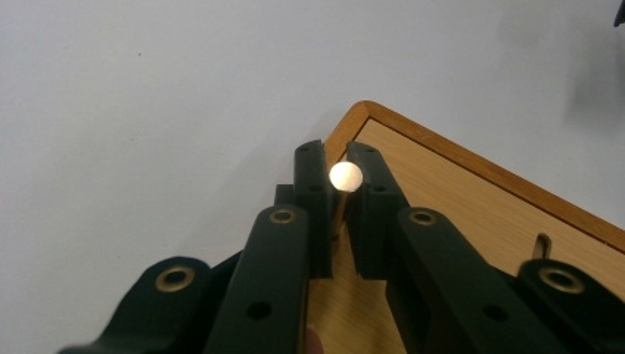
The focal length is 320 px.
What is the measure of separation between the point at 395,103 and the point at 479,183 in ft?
0.242

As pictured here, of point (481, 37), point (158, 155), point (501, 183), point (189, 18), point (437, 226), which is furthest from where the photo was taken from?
point (481, 37)

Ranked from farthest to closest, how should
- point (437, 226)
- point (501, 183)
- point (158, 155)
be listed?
point (158, 155) > point (501, 183) > point (437, 226)

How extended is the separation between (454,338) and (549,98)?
19.1cm

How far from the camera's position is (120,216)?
0.401ft

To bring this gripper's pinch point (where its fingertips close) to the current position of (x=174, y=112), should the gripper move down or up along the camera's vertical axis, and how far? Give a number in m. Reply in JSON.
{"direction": "up", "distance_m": 0.025}

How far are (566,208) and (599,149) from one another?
3.92 inches

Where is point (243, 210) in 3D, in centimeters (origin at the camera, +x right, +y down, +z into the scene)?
(-2.8, 1.3, 12.9)

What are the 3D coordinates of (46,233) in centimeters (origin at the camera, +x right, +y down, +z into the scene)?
(-9.7, 2.1, 11.6)

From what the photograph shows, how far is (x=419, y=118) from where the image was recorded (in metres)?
0.164

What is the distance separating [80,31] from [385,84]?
163 millimetres

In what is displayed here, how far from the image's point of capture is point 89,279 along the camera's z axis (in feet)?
0.363

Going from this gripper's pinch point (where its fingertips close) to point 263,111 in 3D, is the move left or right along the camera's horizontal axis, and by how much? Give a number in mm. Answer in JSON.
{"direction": "left", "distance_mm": 29}

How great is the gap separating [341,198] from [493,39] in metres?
0.184

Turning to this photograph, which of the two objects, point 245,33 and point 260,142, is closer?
point 260,142

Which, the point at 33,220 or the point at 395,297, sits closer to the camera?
the point at 395,297

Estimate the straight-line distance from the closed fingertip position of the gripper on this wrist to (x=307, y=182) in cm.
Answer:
2.3

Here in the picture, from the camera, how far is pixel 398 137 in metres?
0.117

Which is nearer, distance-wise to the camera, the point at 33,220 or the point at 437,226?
the point at 437,226

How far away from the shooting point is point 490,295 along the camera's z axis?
0.051m

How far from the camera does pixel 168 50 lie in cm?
16.6

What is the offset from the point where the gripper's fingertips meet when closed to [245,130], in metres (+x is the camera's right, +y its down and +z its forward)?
(-0.036, -0.017, 0.040)

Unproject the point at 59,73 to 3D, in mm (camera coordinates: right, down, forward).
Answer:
(-121, -50, 151)

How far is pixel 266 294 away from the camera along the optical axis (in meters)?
0.054

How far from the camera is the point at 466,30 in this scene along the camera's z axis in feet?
0.674

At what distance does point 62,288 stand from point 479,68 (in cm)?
22.6

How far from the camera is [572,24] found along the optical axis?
222 mm
